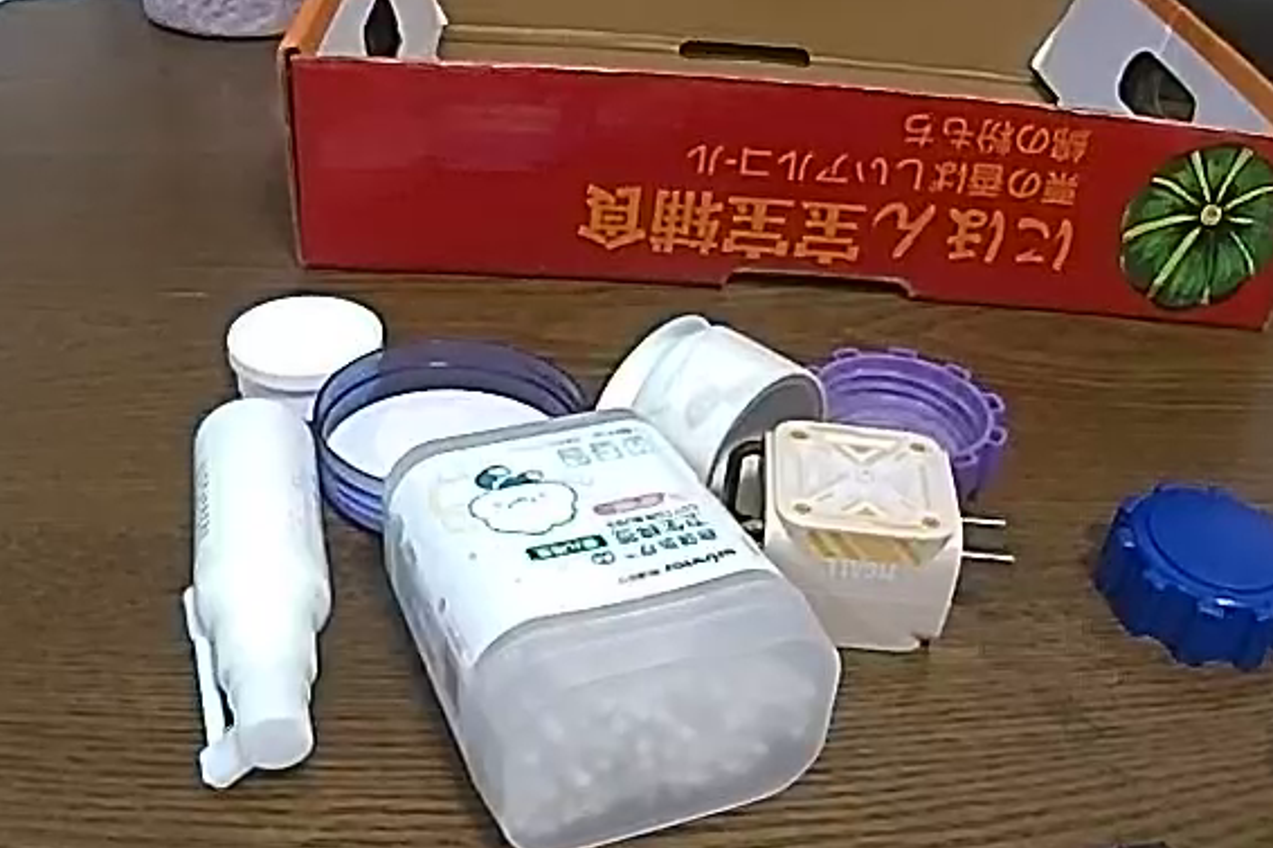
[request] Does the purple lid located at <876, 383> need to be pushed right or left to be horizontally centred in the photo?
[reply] Left
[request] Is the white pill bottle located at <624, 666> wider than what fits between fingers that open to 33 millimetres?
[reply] Yep
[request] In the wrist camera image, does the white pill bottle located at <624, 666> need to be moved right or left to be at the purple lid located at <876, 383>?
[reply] Right
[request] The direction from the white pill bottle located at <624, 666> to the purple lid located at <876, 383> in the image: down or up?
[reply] Up
